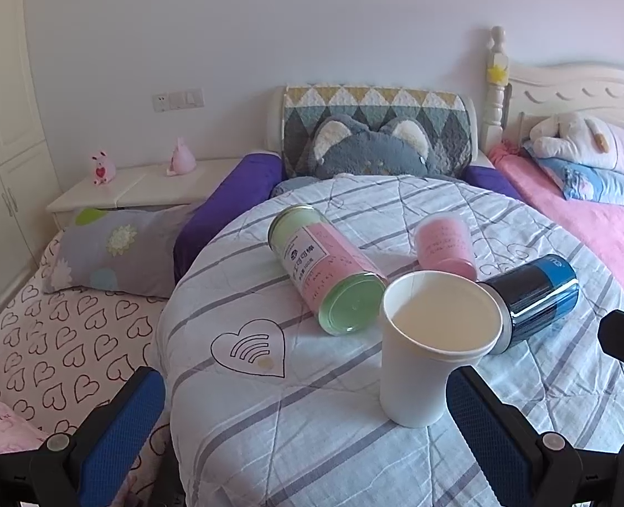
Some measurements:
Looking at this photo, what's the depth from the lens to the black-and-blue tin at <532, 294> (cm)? Approx. 23.9 cm.
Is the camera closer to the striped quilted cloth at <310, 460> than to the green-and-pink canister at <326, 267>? Yes.
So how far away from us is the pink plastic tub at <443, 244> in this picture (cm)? Approx. 31.0 cm.
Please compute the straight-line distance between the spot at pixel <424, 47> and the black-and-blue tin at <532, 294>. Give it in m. Approx. 1.181 m.
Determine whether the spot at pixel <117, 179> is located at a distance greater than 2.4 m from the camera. No.
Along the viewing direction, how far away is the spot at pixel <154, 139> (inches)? Approx. 55.5 in.
